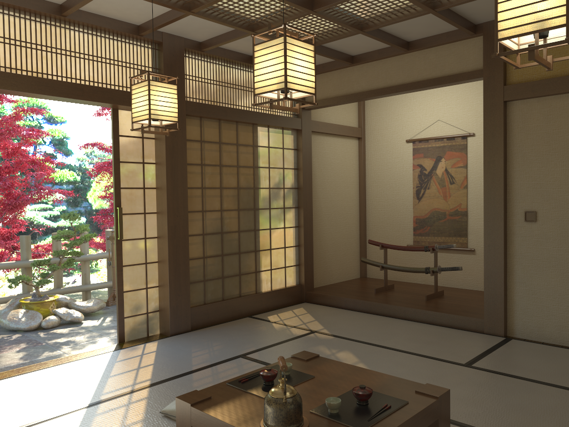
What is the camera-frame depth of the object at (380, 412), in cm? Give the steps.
Opposite edges: (367, 420), (391, 406)
Physical size parallel to the image plane ≈ 13.0 cm
Size in pixels = √((391 − 367)² + (420 − 406)²) = 28 px
Focal length ≈ 490 px
Depth = focal length × physical size / size in pixels = 490 × 13.0 / 28 = 227.5 cm
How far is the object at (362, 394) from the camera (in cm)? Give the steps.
Opposite edges: (352, 391), (373, 391)
Physical size parallel to the image plane ≈ 10.1 cm
Size in pixels = 373 − 352 = 21 px
Depth = focal length × physical size / size in pixels = 490 × 10.1 / 21 = 235.7 cm
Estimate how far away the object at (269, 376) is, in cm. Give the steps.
Opposite edges: (259, 374), (277, 374)
Physical size parallel to the image plane ≈ 10.0 cm
Size in pixels = 277 − 259 = 18 px
Depth = focal length × physical size / size in pixels = 490 × 10.0 / 18 = 272.2 cm
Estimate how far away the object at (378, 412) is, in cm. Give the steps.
Opposite edges: (367, 421), (388, 404)
Physical size parallel to the image plane ≈ 12.5 cm
Size in pixels = √((388 − 367)² + (421 − 404)²) = 27 px
Depth = focal length × physical size / size in pixels = 490 × 12.5 / 27 = 226.9 cm
